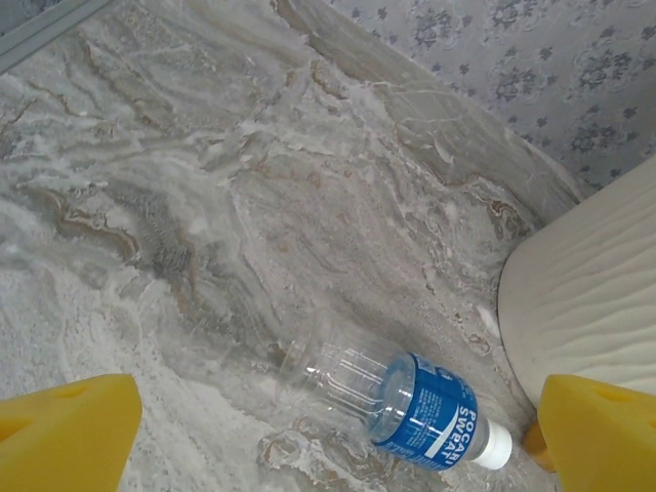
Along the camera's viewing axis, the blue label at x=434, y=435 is twenty-four centimetres out.
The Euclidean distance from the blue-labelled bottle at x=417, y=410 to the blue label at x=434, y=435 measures two centimetres.
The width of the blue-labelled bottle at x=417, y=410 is six centimetres.
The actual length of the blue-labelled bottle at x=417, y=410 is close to sixteen centimetres.
